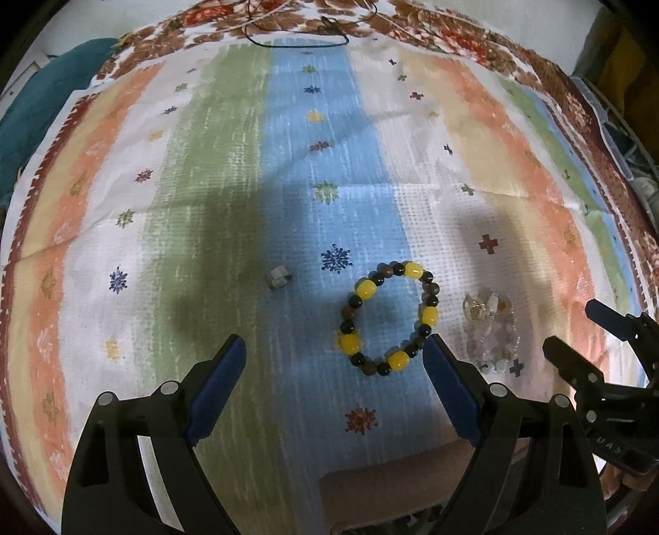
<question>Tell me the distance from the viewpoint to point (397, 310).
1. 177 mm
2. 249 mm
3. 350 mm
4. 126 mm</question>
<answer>1</answer>
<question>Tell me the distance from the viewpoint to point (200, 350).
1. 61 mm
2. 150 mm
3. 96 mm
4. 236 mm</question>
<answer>2</answer>
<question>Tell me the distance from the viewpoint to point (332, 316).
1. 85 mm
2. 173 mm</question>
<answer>2</answer>
